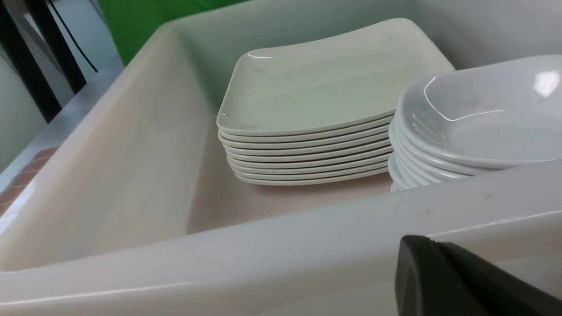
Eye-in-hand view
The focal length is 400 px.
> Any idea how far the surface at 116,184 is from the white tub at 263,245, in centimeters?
19.4 centimeters
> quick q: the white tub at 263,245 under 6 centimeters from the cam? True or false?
false
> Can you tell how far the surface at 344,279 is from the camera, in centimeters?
13.5 centimeters
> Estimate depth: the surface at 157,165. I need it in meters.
0.366 meters
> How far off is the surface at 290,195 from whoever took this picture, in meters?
0.399 meters
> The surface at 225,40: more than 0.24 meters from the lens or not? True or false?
true
